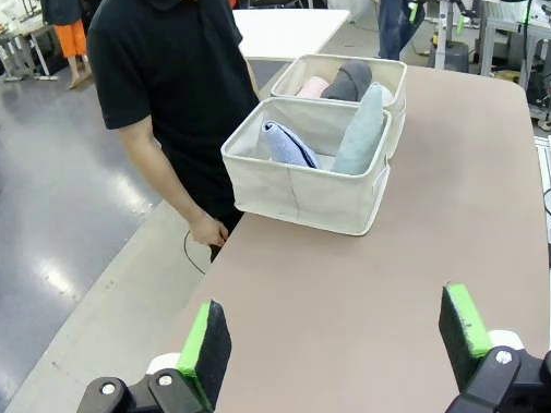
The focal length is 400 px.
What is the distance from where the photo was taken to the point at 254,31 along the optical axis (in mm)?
1575

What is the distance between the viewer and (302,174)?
0.656 m

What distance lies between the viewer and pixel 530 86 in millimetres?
2320

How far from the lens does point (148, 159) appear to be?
82.7 cm

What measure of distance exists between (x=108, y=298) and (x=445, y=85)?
168.2 cm

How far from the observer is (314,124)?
83.8cm

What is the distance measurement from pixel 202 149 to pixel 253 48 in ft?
2.362

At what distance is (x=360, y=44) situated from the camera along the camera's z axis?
11.454 ft

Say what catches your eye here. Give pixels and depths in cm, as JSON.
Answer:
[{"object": "bins", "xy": [310, 181], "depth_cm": 65.9}]

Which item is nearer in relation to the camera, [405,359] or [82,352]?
[405,359]

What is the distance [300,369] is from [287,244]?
24.2 centimetres

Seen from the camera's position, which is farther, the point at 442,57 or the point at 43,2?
the point at 43,2

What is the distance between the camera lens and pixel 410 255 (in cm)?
66.2

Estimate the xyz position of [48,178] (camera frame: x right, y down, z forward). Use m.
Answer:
(-1.650, -0.191, 2.546)

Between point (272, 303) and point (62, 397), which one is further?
point (62, 397)

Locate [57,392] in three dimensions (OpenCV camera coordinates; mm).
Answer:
(-948, 813, 1399)

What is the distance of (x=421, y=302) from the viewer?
23.39 inches

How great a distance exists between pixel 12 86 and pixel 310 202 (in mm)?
5077
